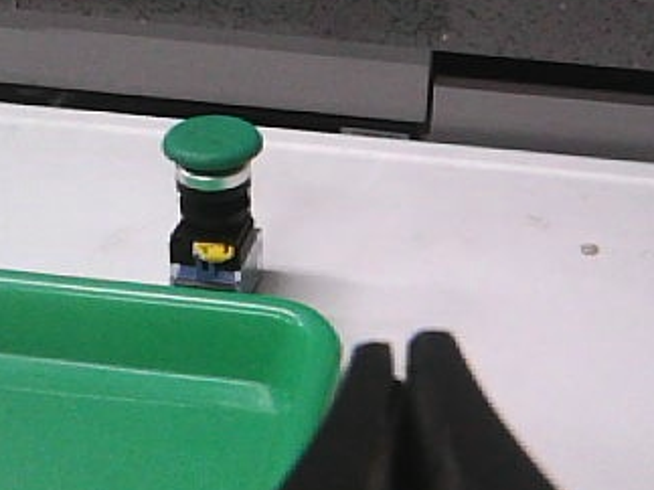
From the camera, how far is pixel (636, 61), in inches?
19.4in
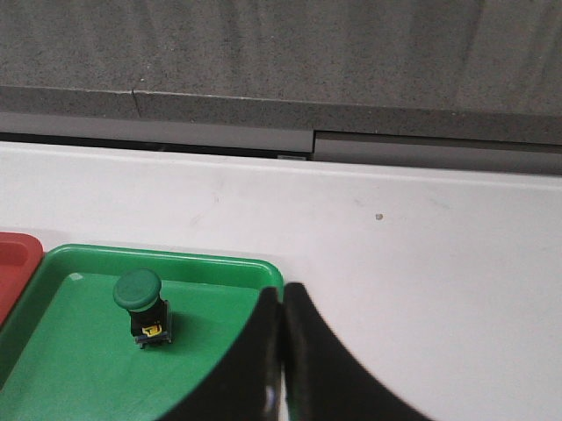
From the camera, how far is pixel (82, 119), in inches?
23.2in
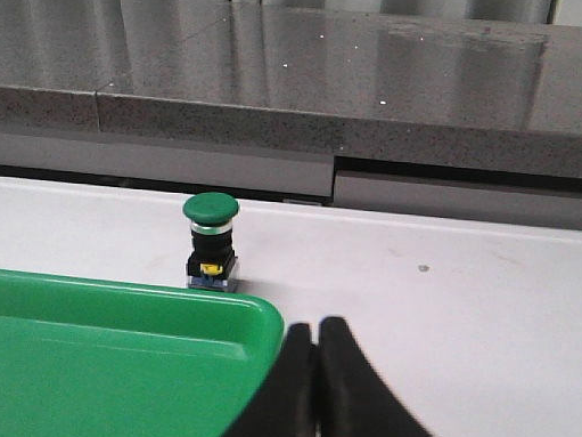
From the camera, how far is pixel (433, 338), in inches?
15.4in
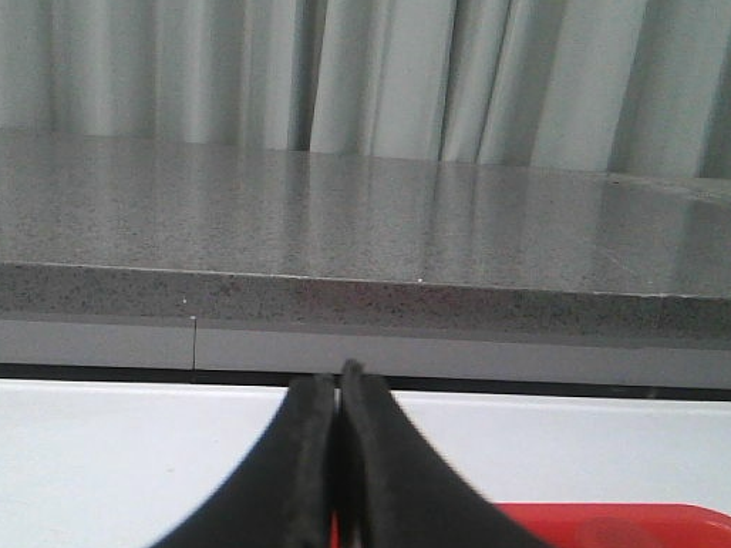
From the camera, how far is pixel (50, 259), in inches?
21.0in
